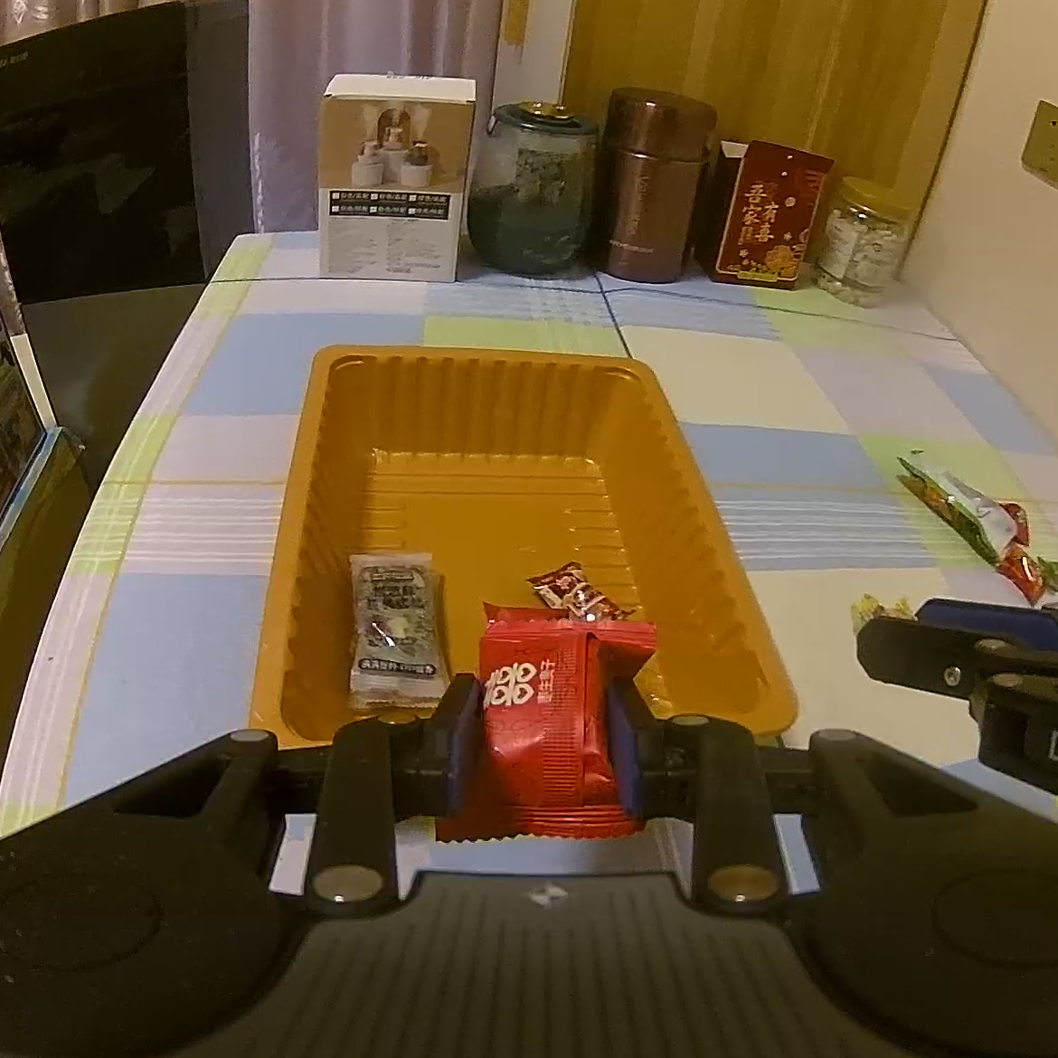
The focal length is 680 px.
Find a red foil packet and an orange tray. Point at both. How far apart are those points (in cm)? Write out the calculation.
Red foil packet: at (542, 776), depth ≈ 13.2 cm
Orange tray: at (511, 466), depth ≈ 43.7 cm
Difference across the image ≈ 9.2 cm
Depth difference = 43.7 − 13.2 = 30.5 cm
Straight-line distance = √(difference across the image² + depth difference²) = √(9.2² + 30.5²) = 31.9 cm
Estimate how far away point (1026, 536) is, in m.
0.45
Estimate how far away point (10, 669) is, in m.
0.65
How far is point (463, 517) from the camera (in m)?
0.40
